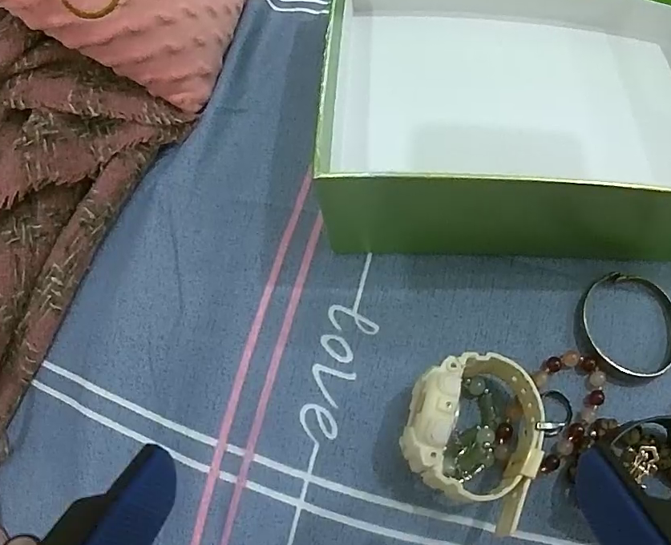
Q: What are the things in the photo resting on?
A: They are resting on a blue-grey cloth with pink and white stripes, which looks like a bed sheet.
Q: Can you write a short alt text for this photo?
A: An open, empty box beside a watch, beaded bracelets and a metal bangle on a patterned cloth, with gripper tips at the bottom.
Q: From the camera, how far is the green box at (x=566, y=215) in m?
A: 0.204
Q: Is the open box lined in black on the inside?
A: No, its inside is white.
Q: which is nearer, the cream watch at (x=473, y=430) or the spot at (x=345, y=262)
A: cream watch at (x=473, y=430)
